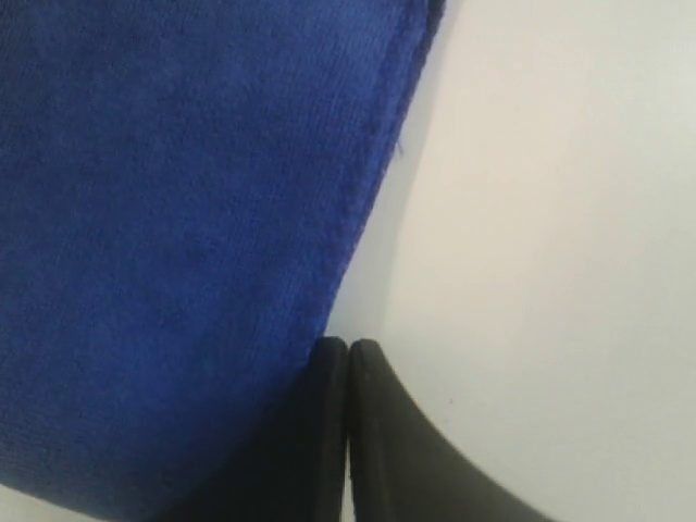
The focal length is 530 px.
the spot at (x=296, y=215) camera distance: 4.6 in.
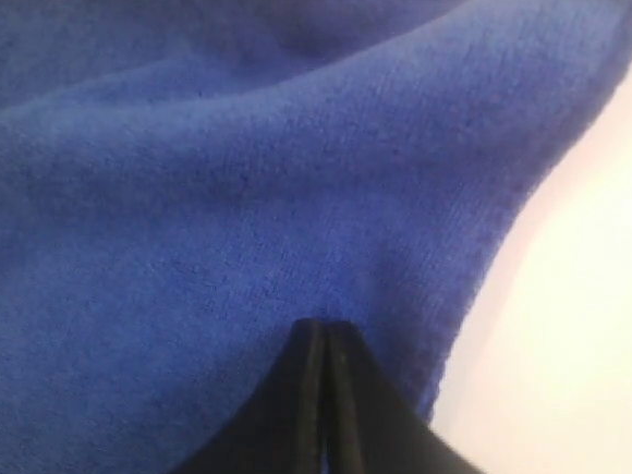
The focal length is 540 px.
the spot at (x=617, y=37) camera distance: 4.4 in.
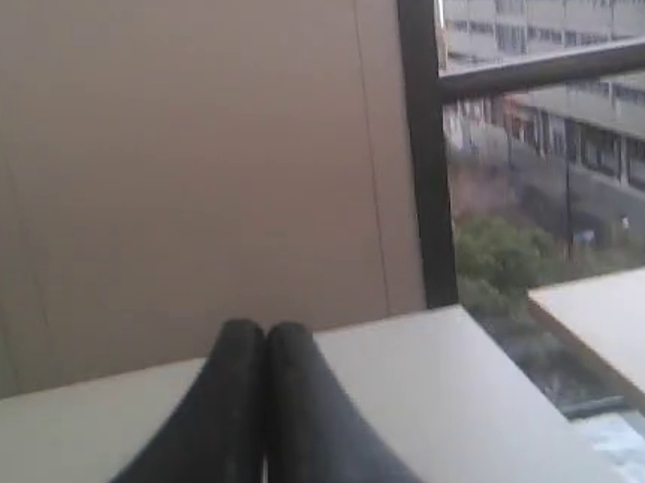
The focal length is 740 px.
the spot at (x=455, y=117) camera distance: 43.4 in.
